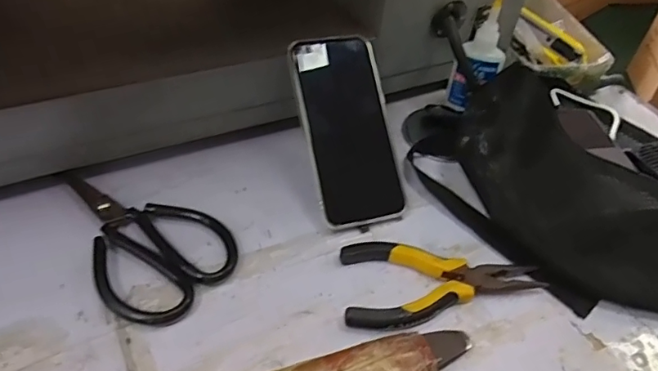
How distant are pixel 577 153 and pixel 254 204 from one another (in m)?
0.28

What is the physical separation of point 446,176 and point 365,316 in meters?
0.18

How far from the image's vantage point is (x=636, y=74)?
6.826ft

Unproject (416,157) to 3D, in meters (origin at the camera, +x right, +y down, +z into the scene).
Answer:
(0.087, -0.028, 0.510)

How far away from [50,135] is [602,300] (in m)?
0.46

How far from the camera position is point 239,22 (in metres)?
0.51

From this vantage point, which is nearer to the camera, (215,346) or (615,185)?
(215,346)

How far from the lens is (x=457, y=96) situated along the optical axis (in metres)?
0.54

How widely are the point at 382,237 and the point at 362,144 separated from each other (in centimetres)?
8.2

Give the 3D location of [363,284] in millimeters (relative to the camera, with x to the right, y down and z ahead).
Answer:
(27, 77, 399)

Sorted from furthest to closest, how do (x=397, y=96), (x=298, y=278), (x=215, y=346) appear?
(x=397, y=96)
(x=298, y=278)
(x=215, y=346)

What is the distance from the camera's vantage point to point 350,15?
516 mm

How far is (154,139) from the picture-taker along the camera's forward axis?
469 mm

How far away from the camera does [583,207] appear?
1.388 feet

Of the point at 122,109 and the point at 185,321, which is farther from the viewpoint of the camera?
the point at 122,109

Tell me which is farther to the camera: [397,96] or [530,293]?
[397,96]

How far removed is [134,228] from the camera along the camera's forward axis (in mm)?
407

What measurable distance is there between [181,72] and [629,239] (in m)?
0.41

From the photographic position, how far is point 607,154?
0.46 m

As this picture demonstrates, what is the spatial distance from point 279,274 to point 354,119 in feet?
0.48

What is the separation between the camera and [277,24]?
506 millimetres

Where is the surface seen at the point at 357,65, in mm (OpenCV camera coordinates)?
(25, -105, 449)

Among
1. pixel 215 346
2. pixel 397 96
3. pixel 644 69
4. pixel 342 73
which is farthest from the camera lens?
pixel 644 69
